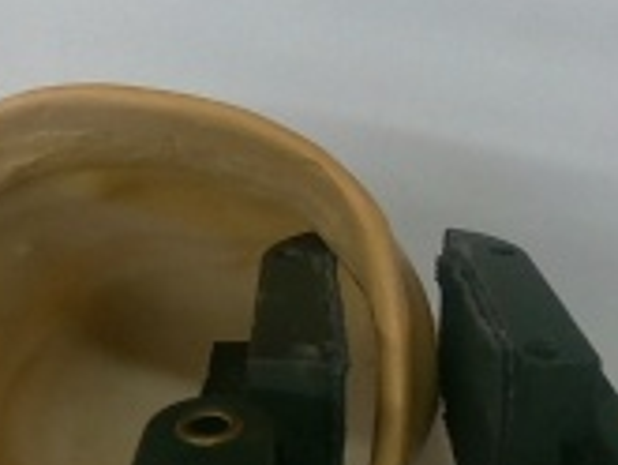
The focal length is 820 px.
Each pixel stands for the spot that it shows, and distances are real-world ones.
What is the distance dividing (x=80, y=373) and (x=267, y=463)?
0.093 meters

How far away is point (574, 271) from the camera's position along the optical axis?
148mm

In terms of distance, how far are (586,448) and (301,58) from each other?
126mm

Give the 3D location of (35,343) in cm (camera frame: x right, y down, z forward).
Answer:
(-4.8, 2.0, 14.4)

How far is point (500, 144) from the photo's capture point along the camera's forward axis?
0.160m

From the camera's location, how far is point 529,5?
0.169m

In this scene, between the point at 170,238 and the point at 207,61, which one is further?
the point at 207,61

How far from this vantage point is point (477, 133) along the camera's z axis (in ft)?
0.532

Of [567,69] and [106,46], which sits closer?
[567,69]

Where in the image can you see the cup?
[91, 159]

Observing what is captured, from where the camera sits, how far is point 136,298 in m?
0.151

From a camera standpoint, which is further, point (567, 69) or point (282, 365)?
point (567, 69)

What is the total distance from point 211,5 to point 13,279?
86mm

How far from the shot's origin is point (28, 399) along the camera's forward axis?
5.71 inches

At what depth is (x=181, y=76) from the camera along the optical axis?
18.7cm

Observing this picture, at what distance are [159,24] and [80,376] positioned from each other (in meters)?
0.087

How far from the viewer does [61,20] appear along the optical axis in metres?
0.202

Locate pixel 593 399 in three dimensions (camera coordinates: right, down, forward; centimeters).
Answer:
(2.6, 1.5, 7.4)
